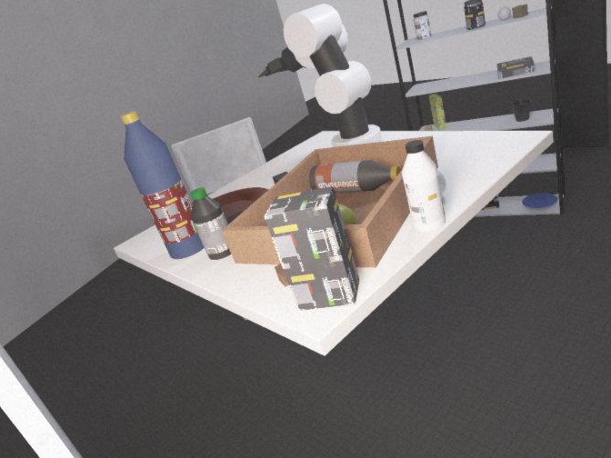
Would you say point (240, 224) or the box seen at (314, 249) is farther from the camera?
Answer:
Point (240, 224)
how far away is point (447, 209) from the camera in this shot
Report lengths in cm.
Answer:
90.5 cm
Work out how far the bottle seen at (209, 224) is from the camera's viewpoint. Report lengths in cm.
Answer:
96.2 cm
Where along the depth axis is point (461, 297), counting from the camera (cm)?
Answer:
209.9 cm
How far off is point (131, 453) from whoever took this picture (cm)?
Answer:
186.0 cm
